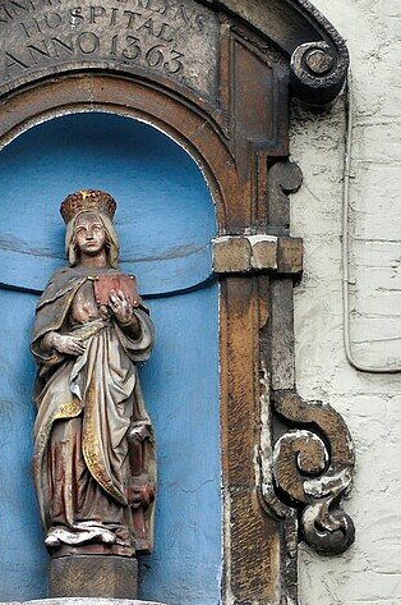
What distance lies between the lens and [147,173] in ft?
44.9

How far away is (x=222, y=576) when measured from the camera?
12.7 meters

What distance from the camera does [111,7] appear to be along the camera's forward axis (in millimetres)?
13448

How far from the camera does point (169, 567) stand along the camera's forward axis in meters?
13.0

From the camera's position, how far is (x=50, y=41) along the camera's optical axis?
1337 cm

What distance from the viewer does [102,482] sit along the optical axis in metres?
12.5

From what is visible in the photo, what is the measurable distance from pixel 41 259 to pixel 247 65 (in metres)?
0.92

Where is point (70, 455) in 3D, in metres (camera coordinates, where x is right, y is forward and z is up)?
(-0.39, 12.59, -0.47)

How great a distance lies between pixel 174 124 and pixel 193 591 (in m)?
1.54

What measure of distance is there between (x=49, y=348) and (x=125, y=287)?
36cm

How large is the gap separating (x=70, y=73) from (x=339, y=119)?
88 centimetres

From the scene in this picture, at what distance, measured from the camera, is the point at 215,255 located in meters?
13.1

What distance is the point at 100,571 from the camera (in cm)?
1244

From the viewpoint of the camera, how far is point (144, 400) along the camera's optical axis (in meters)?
13.3

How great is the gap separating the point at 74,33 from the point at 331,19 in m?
0.85

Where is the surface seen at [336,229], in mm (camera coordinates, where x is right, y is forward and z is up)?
(433, 13209, 232)

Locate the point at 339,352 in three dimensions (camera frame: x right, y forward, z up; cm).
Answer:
(43, 1300, -16)

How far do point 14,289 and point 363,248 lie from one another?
1.15 m
